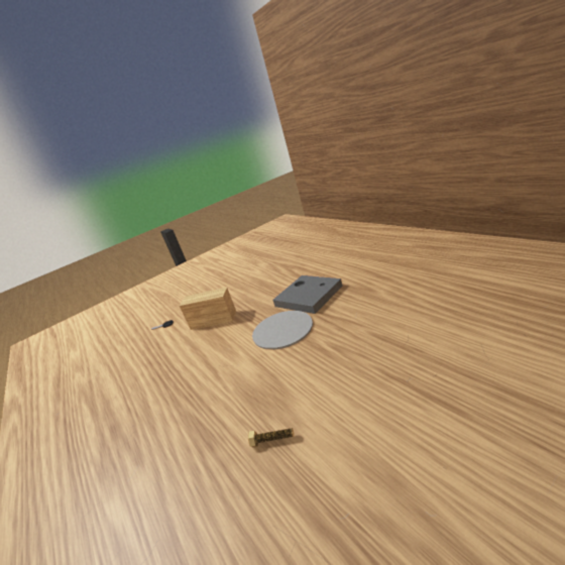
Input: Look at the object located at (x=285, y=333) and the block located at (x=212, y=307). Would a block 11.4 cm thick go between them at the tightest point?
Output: no
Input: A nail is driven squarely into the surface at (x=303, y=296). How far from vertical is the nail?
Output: 0 degrees
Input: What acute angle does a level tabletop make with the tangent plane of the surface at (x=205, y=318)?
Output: 90 degrees
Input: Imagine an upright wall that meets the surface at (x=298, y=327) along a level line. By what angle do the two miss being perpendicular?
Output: 0 degrees
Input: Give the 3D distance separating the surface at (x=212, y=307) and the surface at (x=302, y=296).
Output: 16.6 cm
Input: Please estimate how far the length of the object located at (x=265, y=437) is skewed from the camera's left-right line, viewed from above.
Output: 2 degrees
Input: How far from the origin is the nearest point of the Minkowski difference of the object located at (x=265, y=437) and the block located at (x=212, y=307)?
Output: 28.4 cm
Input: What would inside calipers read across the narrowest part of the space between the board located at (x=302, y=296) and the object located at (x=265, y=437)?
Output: 24.3 cm
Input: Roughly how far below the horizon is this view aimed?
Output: 25 degrees
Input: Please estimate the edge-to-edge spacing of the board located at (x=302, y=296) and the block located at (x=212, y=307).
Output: 8.0 cm
